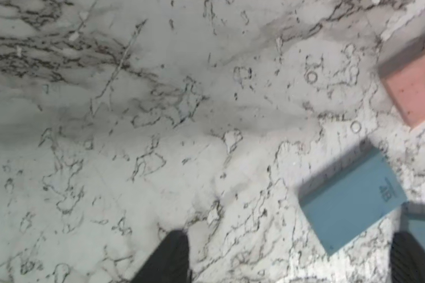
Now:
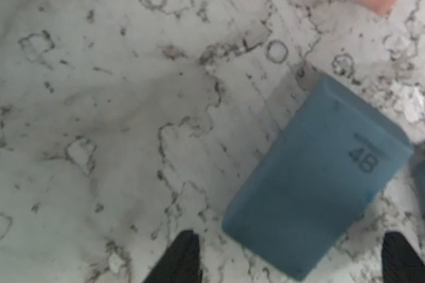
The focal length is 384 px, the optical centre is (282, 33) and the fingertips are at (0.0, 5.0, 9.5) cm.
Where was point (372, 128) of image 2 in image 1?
[392, 180]
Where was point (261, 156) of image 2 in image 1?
[327, 177]
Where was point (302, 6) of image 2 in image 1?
[375, 110]
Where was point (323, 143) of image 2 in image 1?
[368, 178]
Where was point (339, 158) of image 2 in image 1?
[374, 188]
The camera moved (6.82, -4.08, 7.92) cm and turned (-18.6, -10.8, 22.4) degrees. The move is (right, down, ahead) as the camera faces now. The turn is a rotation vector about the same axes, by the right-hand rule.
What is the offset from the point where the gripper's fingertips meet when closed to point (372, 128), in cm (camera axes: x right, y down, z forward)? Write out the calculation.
Same point in image 1: (392, 180)
Lens distortion: small, but non-square pixels can throw off triangulation
Estimated depth ≈ 8.3 cm
Right of the camera ≈ 2.0 cm
Down from the camera ≈ 1.9 cm
Offset = (right, down, depth) - fingertips = (2.0, 1.9, 8.3) - (0.0, 5.0, 9.5) = (2.0, -3.1, -1.2) cm
Between the fingers? no
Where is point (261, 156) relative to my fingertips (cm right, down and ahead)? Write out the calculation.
Same point in image 1: (327, 177)
Lens distortion: small
Without the rotation = (327, 177) rotated by (18.6, 10.8, -22.4) degrees = (425, 11)
Shift in x = 425 - 261 = 164 px
Pixels from centre = 425 - 282 = 143 px
Depth = (focal length × move right - pixels from centre × move ahead) / shift = (384 × 6.82 - 143 × 7.92) / 164 = (2618.88 - 1132.56) / 164 = 1486.32 / 164 = 9.1 cm
Right of the camera ≈ -0.5 cm
Down from the camera ≈ 2.7 cm
Offset = (right, down, depth) - fingertips = (-0.5, 2.7, 9.1) - (0.0, 5.0, 9.5) = (-0.5, -2.3, -0.4) cm
Between the fingers? no
